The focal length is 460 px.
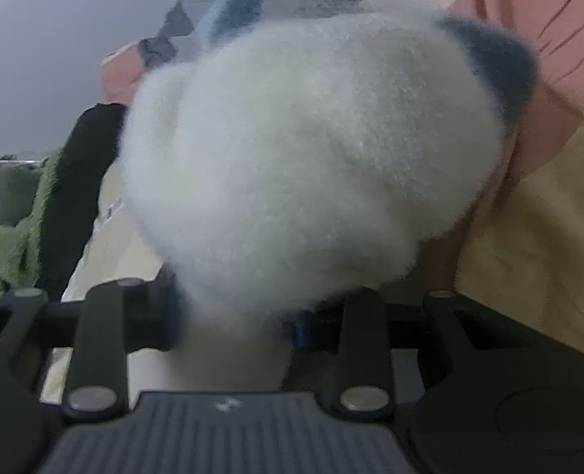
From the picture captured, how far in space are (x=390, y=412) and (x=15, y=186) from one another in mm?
1019

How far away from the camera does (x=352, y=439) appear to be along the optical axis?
0.182 feet

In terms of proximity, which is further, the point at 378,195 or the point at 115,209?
the point at 115,209

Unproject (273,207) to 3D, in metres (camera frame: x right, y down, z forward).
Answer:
(-0.003, -0.005, 0.086)

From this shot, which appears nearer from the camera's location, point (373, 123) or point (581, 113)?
point (373, 123)

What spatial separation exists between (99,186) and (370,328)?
0.78 meters

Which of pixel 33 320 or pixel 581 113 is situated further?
pixel 581 113

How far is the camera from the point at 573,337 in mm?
175

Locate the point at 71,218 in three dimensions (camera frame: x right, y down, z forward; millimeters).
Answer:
(-380, -24, 752)

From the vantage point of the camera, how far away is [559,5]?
228 millimetres

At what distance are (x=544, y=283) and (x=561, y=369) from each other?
0.15 m

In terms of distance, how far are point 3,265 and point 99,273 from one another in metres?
0.25

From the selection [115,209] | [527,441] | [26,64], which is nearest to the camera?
[527,441]

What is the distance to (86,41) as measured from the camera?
1678mm

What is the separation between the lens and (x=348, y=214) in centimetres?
8.7

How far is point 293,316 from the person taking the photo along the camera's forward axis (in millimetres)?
98

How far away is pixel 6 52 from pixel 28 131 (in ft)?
1.39

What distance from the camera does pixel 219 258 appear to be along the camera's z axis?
3.55 inches

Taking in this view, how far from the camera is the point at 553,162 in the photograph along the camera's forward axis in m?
0.20

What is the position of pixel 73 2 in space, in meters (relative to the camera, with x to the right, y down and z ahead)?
(-0.863, -0.914, 1.542)

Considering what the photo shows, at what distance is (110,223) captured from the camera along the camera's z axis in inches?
27.52

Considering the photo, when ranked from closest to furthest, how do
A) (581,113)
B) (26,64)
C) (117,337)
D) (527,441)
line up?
(527,441), (117,337), (581,113), (26,64)
